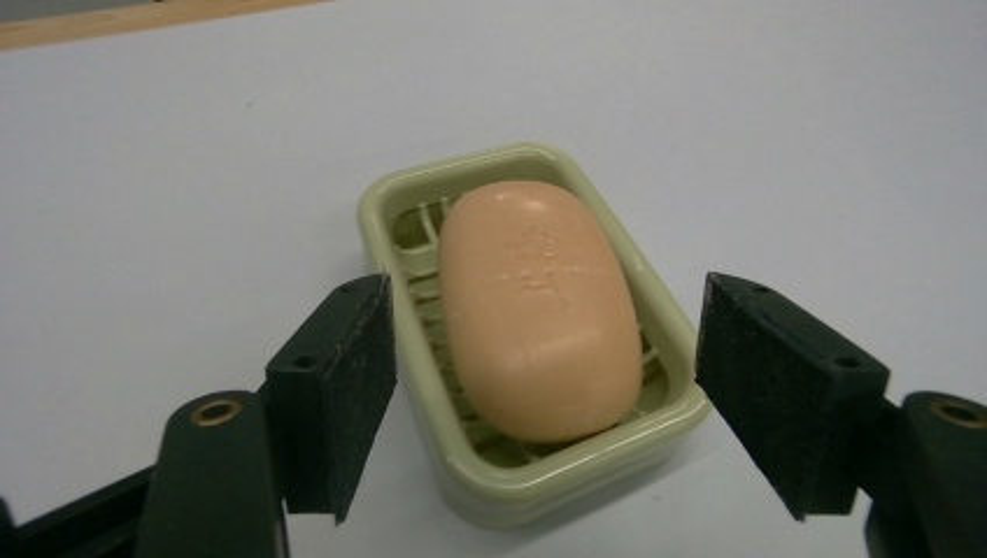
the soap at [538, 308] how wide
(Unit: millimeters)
56
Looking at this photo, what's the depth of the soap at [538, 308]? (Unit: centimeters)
14.3
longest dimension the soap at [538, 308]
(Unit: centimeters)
8.5
